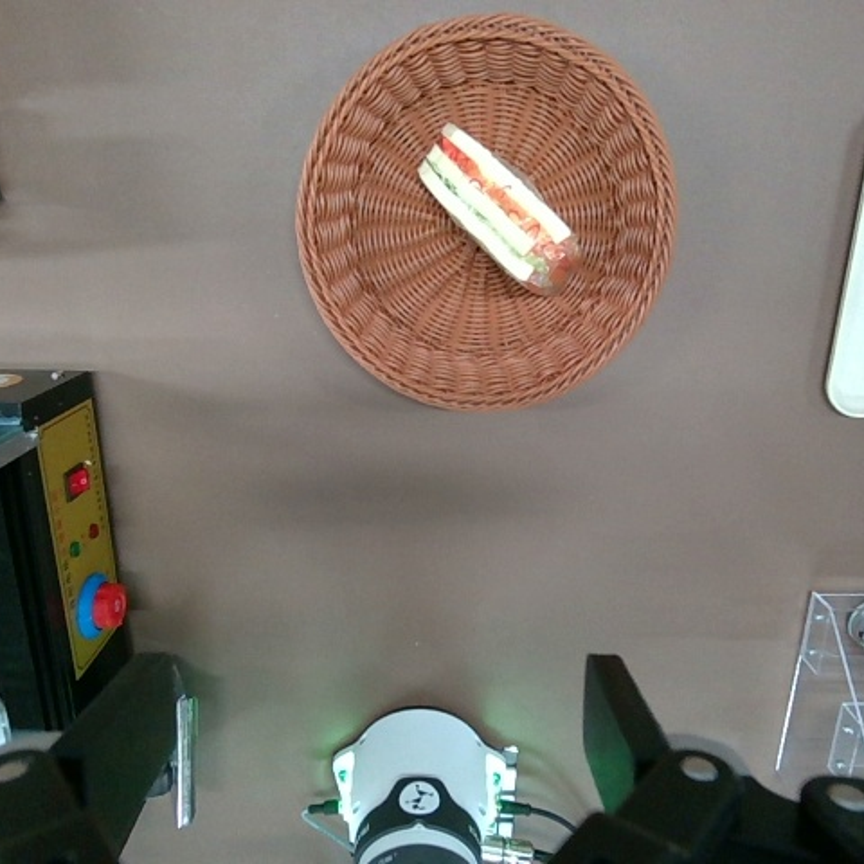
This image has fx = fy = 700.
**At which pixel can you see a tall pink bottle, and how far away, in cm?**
I don't see any tall pink bottle in this image.

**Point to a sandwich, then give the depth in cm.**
x=499, y=206, 49.1 cm

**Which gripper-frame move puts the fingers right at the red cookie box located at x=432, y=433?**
I can't see the red cookie box here.

